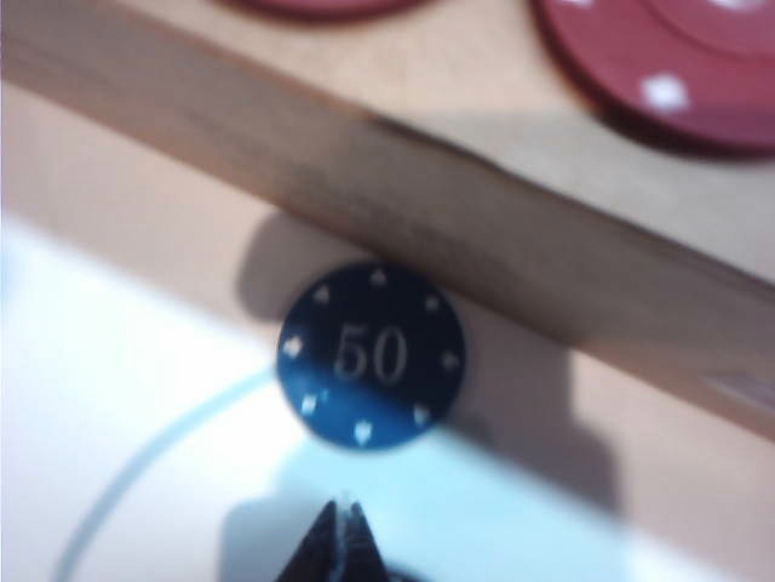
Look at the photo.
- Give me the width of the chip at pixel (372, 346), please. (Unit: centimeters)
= 3.9
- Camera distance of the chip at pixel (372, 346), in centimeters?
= 11.5
